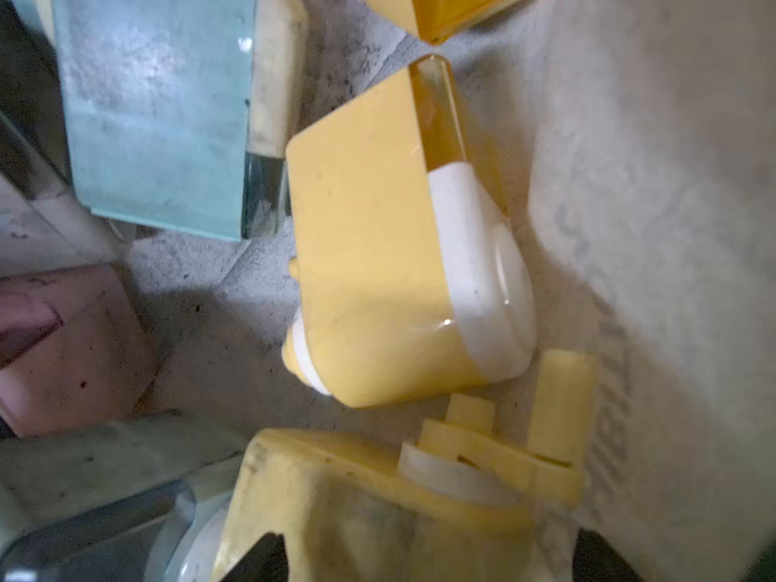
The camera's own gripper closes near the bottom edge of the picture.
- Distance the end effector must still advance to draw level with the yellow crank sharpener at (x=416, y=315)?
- Something like 31 millimetres.
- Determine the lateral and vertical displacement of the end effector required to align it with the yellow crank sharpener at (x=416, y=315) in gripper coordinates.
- You'd move 5 millimetres to the left and 44 millimetres up.
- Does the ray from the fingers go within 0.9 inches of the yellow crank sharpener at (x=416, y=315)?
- no
